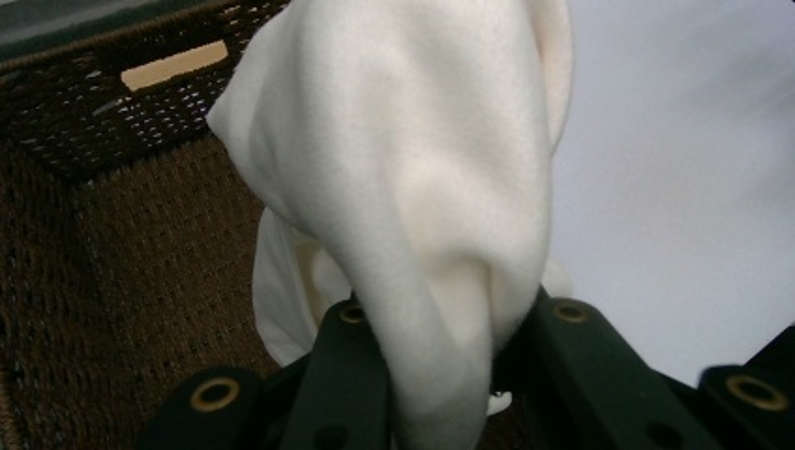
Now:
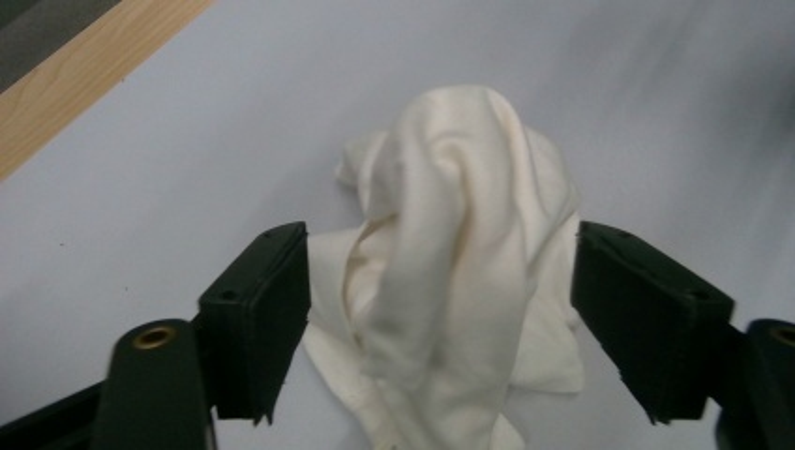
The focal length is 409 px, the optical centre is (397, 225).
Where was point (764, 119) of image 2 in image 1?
out of view
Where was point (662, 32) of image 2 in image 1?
out of view
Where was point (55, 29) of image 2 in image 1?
out of view
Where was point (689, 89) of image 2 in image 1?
out of view
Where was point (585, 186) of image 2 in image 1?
[719, 144]
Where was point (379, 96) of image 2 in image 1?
[607, 50]
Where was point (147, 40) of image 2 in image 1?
out of view
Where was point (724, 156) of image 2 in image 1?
out of view
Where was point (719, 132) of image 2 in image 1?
out of view
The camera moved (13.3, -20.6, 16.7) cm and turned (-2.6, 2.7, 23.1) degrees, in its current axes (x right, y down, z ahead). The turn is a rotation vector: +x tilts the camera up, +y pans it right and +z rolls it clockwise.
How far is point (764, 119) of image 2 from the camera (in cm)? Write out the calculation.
In image 1: out of view, so can't triangulate
Depth by eye ≈ 29.2 cm
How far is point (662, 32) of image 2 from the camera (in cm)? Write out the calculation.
In image 1: out of view, so can't triangulate
Depth by eye ≈ 32.1 cm
